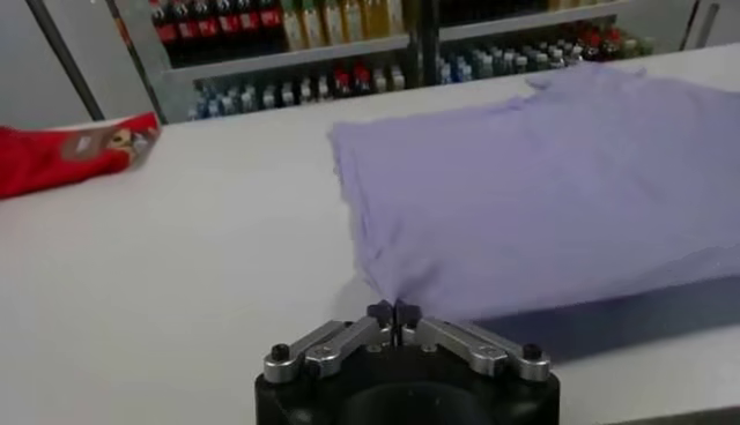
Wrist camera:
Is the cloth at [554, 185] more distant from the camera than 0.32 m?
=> Yep
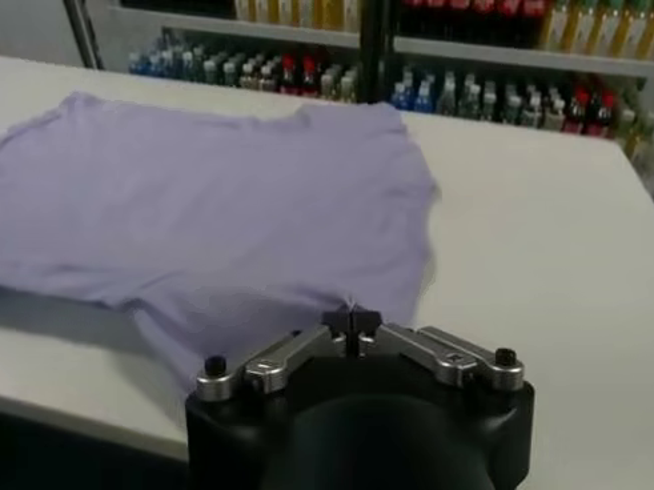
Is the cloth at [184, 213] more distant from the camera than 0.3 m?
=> Yep
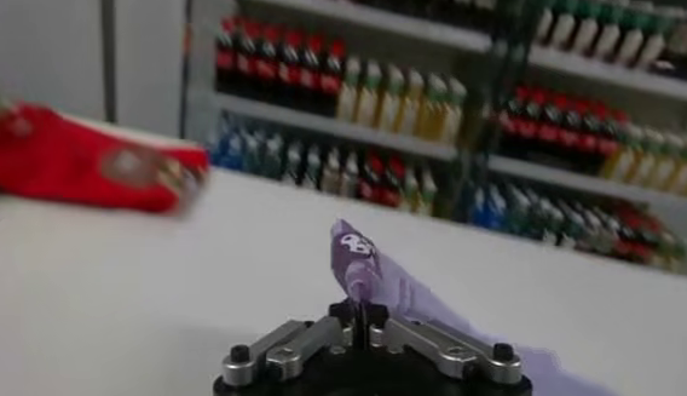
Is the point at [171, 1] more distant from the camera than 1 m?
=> Yep
